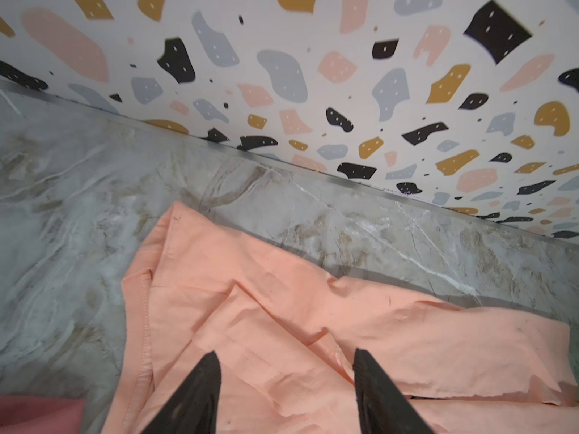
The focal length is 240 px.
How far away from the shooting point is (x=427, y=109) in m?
0.257

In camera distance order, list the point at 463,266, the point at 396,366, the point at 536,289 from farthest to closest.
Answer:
the point at 536,289 → the point at 463,266 → the point at 396,366

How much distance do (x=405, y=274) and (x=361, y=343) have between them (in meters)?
0.115

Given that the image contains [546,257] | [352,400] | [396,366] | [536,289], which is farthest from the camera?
[546,257]

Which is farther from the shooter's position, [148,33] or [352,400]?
[352,400]

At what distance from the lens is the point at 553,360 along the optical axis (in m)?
0.382

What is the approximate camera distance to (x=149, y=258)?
0.236 meters

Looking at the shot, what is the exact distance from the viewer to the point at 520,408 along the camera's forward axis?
0.333 m

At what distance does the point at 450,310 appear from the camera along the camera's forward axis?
34.3 centimetres

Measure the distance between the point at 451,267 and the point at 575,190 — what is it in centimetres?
21.2

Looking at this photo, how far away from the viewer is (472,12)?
0.180 meters

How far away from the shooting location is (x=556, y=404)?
358 millimetres

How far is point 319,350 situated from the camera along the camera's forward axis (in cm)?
26.3

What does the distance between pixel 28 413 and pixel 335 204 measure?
33.8cm

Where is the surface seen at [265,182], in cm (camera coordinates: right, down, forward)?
(-3.0, -3.9, 30.8)

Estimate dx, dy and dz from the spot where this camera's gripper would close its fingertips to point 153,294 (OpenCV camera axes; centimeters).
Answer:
(-12.8, 1.4, 13.5)

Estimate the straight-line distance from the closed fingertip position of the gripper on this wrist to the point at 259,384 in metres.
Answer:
0.180

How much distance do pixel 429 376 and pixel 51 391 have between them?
0.388 m

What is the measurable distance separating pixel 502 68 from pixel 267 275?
281mm

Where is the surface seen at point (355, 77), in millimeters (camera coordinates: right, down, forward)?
(61, -120, 230)

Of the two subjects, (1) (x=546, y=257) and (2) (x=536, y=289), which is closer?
(2) (x=536, y=289)

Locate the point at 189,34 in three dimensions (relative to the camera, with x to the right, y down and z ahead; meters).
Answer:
(-0.081, -0.139, 0.204)

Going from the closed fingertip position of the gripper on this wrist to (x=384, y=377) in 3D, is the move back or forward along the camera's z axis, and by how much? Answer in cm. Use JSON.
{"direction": "back", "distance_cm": 1.7}

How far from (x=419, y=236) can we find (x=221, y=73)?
13.01 inches

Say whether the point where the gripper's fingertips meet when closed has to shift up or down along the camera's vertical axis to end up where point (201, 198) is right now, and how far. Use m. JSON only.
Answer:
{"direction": "up", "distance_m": 0.074}

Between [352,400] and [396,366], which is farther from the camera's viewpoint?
[396,366]

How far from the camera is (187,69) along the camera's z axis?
233mm
